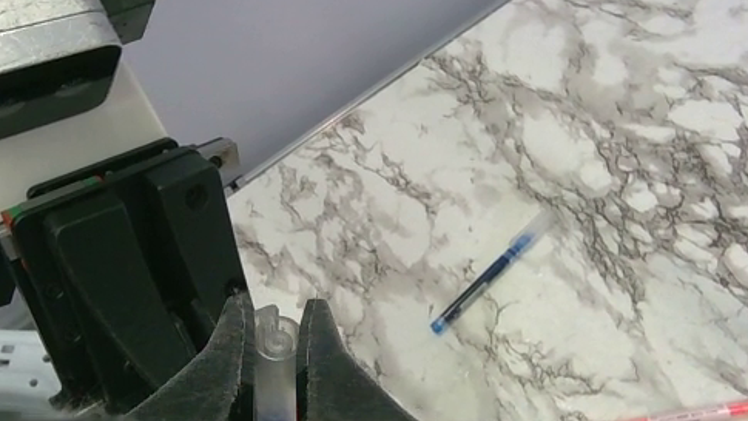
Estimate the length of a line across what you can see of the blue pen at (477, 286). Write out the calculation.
Real size ≈ 14.4 cm
Opposite edges: (433, 331), (550, 214)
Size in the image = √((550 - 433)² + (331 - 214)²) = 165 px
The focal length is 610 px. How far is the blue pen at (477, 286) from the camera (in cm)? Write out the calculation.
Distance from the camera = focal length × real size / size in the image = 610 × 14.4 / 165 = 53.2 cm
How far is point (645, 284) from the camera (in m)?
0.456
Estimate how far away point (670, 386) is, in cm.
41.1
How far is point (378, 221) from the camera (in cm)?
58.7
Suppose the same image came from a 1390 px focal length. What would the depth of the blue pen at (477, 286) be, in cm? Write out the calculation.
Distance from the camera = focal length × real size / size in the image = 1390 × 14.4 / 165 = 121.3 cm
